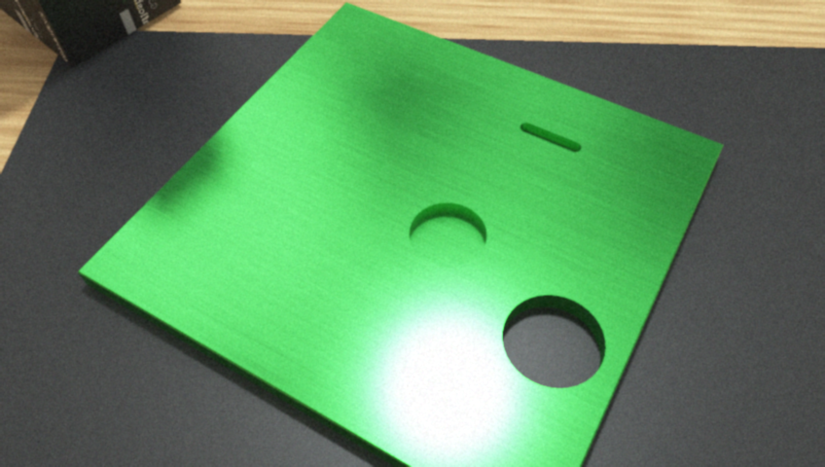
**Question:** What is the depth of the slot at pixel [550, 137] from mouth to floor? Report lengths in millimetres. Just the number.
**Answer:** 4

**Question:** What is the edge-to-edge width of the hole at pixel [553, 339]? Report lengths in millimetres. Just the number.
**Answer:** 33

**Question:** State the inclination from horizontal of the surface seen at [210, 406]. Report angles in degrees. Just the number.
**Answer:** 0

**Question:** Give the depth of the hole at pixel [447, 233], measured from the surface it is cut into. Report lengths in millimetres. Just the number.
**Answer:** 6

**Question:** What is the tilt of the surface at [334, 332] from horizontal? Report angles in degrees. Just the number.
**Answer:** 0

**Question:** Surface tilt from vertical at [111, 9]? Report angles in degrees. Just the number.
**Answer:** 0

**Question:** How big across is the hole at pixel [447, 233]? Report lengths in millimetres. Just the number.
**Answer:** 27

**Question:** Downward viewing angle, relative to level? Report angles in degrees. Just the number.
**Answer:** 55

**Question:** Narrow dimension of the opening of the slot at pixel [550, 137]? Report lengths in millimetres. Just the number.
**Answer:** 5

